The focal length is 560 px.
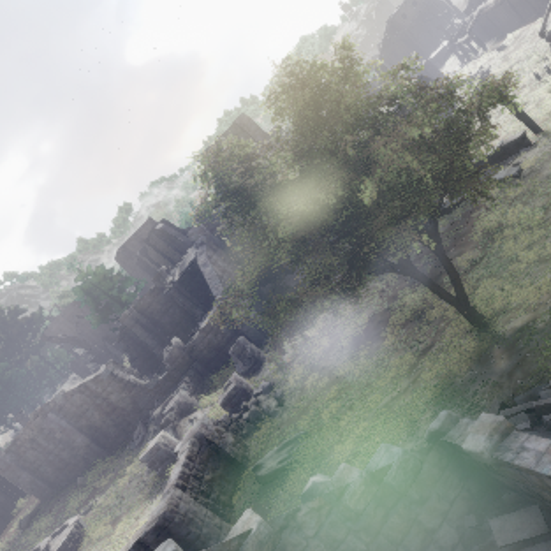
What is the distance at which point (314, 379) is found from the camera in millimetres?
23991

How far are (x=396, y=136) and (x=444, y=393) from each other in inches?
286

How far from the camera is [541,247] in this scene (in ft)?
60.0

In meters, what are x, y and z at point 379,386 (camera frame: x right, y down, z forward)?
(3.65, 3.81, 19.37)

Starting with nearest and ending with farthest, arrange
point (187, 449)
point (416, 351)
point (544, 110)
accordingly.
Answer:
point (416, 351) < point (187, 449) < point (544, 110)

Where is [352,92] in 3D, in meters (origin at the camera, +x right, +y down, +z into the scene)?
(2.20, -5.13, 15.47)

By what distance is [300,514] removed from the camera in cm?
950

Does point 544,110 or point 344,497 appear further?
point 544,110

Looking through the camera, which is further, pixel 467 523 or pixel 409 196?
pixel 409 196

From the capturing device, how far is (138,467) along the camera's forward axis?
32919 millimetres

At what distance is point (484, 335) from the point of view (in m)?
16.3

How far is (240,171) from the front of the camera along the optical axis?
1559 centimetres

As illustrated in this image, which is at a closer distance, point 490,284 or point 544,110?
point 490,284

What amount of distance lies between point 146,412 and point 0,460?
10960mm

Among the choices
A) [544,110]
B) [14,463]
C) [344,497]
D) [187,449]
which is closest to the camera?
[344,497]

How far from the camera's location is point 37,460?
41428 millimetres

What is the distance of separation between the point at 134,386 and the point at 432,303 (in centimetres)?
2475

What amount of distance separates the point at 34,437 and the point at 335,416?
2860 centimetres

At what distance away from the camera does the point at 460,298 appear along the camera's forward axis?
17.0 meters

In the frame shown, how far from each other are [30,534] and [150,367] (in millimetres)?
15980

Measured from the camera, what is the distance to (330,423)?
2031 cm

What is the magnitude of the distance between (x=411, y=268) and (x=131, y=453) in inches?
1019

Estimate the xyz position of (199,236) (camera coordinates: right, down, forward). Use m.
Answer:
(-5.92, -3.18, 45.74)
